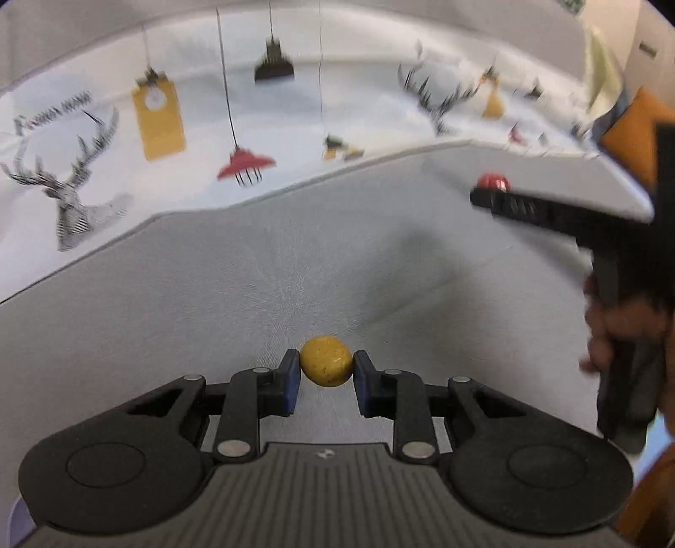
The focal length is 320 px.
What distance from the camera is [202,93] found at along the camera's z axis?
13.34 inches

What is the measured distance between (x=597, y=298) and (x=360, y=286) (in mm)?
201

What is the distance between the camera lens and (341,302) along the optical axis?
275mm

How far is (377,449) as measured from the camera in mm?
60

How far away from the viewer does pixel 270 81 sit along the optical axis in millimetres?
363

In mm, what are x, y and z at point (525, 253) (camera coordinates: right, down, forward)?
(245, -35, 334)

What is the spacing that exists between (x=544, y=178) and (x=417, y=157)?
0.275 metres

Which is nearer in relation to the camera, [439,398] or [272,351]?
[439,398]

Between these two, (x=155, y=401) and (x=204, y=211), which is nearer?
(x=155, y=401)

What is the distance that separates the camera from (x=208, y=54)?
306 mm

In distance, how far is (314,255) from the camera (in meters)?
0.306

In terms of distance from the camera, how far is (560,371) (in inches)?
9.35

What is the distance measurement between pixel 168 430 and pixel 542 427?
0.298ft

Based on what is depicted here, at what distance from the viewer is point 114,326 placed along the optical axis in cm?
23.4

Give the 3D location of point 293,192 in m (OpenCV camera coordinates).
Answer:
(-0.042, -0.106, 0.363)

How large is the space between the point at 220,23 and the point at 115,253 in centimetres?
31.5

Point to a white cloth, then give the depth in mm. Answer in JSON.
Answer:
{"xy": [295, 139], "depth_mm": 417}

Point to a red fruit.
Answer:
(492,182)

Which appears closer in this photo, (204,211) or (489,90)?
(204,211)

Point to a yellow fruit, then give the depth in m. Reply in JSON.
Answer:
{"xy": [326, 367], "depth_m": 0.129}
